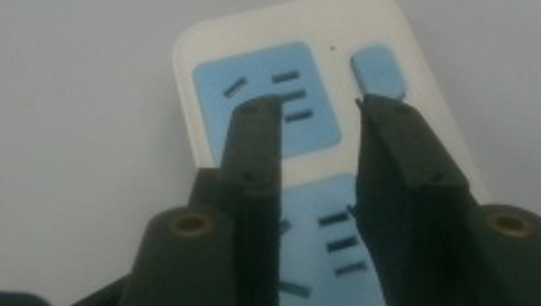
[request] Give the pixel coordinates of the strip.
[reply] (314, 23)
[request] Looking at this photo, what's the depth of point (532, 99) in centimetres? Just the number.
[reply] 18.5
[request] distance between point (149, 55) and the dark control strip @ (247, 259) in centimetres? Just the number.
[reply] not in this picture
[request] Does the gap between the lens and point (201, 280) exceed 10 centimeters? True or false?
[reply] false
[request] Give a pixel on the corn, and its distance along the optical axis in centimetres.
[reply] corn not visible
